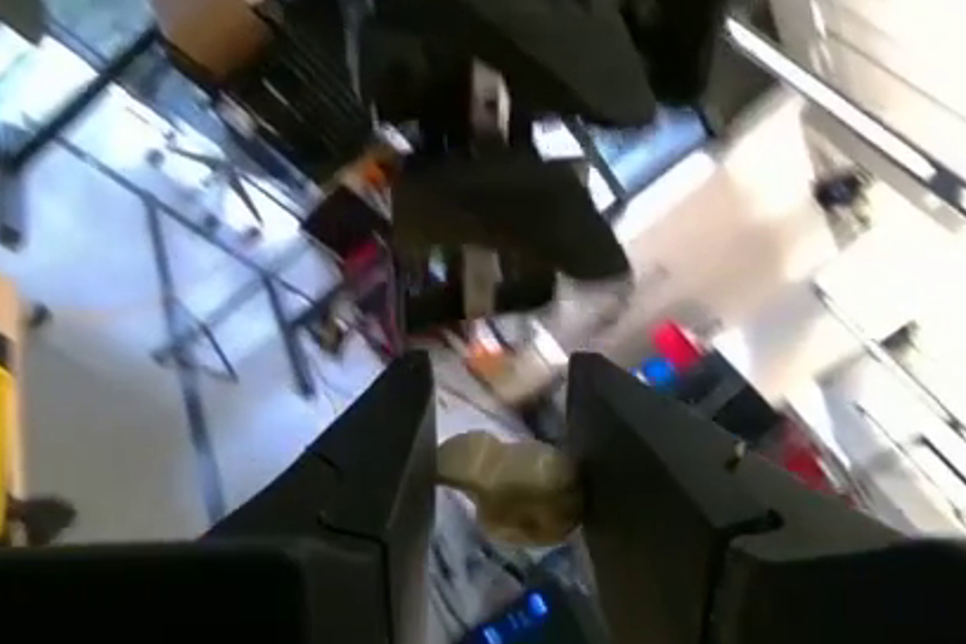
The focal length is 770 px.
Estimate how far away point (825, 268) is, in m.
4.939
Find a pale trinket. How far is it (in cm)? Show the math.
Pixel: (517, 486)
Endpoints: (500, 541), (516, 441)
Apparent span = √((516 − 500)² + (541 − 441)²) = 101 px
Physical span ≈ 1.2 cm
Depth = focal length × physical span ÷ apparent span = 770 × 1.2 ÷ 101 = 9.1 cm
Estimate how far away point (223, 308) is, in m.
3.158
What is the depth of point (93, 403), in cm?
212.1
